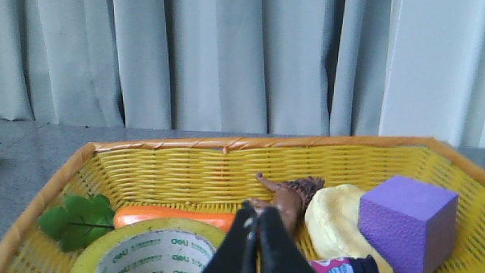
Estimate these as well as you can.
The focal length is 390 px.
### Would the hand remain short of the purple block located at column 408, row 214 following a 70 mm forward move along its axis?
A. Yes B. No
A

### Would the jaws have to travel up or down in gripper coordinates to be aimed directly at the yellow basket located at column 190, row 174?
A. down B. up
A

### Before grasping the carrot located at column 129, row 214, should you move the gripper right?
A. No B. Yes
A

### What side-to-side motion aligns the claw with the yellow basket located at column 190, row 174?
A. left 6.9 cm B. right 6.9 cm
A

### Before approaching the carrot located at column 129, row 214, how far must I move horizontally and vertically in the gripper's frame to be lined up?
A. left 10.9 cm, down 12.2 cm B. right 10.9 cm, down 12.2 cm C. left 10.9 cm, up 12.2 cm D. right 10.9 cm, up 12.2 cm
A

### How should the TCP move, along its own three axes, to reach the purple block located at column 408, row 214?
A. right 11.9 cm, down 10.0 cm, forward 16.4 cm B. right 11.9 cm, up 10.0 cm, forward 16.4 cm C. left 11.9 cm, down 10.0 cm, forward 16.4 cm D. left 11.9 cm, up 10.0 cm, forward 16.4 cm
A

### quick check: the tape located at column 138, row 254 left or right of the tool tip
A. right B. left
B

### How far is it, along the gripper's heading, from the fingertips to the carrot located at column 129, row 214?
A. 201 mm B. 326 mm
A

